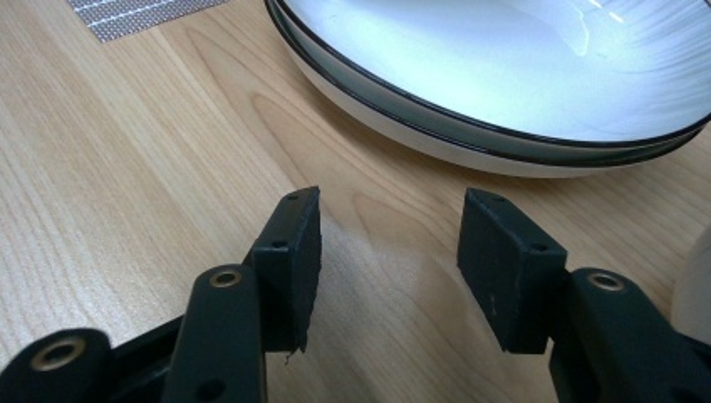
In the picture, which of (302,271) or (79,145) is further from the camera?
(79,145)

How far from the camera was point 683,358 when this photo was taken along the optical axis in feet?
0.162

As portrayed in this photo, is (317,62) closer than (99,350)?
No

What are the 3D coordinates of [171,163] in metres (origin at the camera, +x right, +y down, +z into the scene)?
(-0.061, -0.012, 0.122)

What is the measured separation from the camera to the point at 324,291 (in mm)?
106

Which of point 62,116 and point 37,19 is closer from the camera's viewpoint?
point 62,116

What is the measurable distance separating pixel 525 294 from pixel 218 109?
119 millimetres

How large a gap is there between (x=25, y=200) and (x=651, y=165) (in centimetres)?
22.7

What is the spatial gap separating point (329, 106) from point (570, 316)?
0.110 metres

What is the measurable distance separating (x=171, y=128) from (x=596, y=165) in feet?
0.449

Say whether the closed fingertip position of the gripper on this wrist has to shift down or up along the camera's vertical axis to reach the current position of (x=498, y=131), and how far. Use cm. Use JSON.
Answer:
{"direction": "up", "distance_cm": 2.4}

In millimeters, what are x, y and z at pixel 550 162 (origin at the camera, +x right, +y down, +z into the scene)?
(54, -11, 100)

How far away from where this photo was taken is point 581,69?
0.514 feet

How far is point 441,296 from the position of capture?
0.109 m

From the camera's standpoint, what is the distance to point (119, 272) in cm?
10.1

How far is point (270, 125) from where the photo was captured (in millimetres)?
136

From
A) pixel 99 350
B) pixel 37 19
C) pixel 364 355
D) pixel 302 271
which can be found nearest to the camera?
pixel 99 350

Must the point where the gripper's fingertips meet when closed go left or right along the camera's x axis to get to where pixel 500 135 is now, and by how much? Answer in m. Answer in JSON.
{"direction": "right", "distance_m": 0.029}

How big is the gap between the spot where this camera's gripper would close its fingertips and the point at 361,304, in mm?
25

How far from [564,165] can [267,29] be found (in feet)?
0.446

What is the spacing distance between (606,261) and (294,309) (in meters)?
0.111

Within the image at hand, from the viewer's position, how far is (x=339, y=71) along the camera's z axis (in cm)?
10.2

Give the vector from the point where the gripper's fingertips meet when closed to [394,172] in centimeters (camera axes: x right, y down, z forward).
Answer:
(0.6, -1.7, 1.9)

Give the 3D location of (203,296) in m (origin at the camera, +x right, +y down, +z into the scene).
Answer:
(-0.025, 0.016, 0.061)

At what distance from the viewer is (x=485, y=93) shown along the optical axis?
145 millimetres

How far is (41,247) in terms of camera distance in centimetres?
10.2

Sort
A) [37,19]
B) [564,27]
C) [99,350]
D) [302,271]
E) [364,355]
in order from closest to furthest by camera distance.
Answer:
[99,350] < [302,271] < [364,355] < [37,19] < [564,27]
